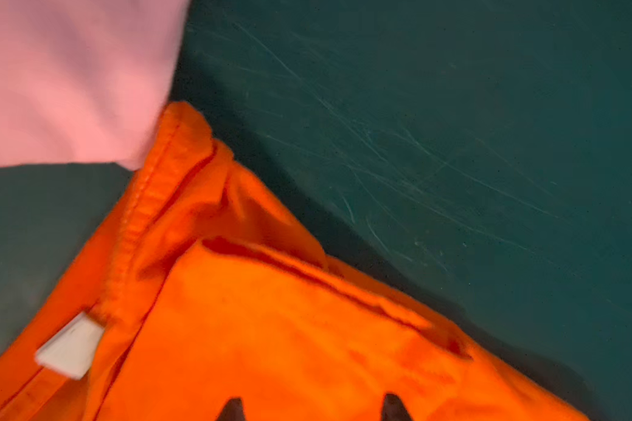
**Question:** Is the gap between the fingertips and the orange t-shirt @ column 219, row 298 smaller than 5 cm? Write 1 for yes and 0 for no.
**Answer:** 0

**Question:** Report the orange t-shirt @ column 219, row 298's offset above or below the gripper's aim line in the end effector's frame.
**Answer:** Down 4.9 cm

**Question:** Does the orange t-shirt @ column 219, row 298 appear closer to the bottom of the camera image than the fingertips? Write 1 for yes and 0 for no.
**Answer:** 0

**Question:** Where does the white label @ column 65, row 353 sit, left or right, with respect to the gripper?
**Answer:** Left

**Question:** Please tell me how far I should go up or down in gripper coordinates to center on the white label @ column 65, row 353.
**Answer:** Down 6.7 cm

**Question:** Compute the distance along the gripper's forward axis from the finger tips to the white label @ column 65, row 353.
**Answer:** Around 6.6 cm

